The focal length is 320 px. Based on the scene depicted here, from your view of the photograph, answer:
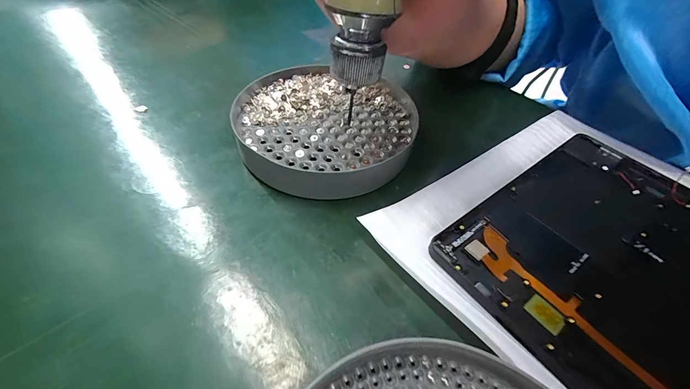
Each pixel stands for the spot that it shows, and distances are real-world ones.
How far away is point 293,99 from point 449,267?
0.15 meters

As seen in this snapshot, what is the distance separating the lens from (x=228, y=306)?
0.13 meters

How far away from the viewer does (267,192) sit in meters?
0.18

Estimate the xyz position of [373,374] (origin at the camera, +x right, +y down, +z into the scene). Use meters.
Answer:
(0.010, 0.064, 0.112)

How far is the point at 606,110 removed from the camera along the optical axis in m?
0.29

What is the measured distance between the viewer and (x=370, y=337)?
12.7 centimetres

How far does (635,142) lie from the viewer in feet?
0.91

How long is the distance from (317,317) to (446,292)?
0.06 m

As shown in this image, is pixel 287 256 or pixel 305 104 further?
pixel 305 104

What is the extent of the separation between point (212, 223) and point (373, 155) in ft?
0.32

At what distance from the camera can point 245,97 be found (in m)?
0.21

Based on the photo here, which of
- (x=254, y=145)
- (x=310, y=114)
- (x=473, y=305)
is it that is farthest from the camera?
(x=310, y=114)

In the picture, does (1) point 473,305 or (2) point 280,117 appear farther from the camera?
(2) point 280,117

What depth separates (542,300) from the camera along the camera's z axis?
5.44 inches

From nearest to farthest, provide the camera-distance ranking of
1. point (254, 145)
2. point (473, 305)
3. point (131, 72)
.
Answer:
point (473, 305), point (254, 145), point (131, 72)

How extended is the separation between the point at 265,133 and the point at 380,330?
132mm

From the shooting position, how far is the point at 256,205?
0.17 meters

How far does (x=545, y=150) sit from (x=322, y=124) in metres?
0.15

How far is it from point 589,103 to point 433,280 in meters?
0.28

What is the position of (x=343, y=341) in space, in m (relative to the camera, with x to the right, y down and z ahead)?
(-0.001, 0.059, 0.126)

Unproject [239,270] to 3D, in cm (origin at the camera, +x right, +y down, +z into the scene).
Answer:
(-4.8, 3.5, 14.4)

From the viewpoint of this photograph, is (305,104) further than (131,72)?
No

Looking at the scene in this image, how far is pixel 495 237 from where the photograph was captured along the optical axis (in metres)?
0.16
